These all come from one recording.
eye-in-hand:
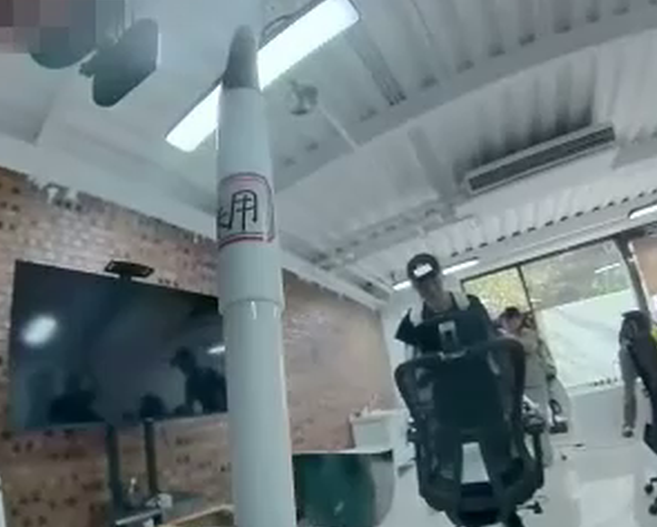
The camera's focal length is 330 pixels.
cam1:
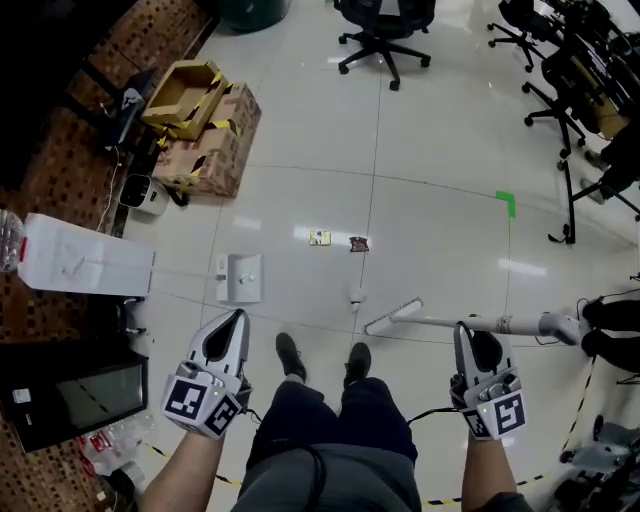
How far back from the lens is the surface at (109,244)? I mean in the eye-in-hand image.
2.16 m from the camera.
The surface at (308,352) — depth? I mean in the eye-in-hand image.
The depth is 3.89 m.
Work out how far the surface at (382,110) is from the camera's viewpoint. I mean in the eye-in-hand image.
2.88 m from the camera.
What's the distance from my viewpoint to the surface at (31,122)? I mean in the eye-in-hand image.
I'd say 1.93 m.
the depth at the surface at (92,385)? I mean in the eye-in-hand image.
About 1.29 m from the camera.
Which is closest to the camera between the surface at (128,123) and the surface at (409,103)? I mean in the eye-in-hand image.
It's the surface at (128,123).
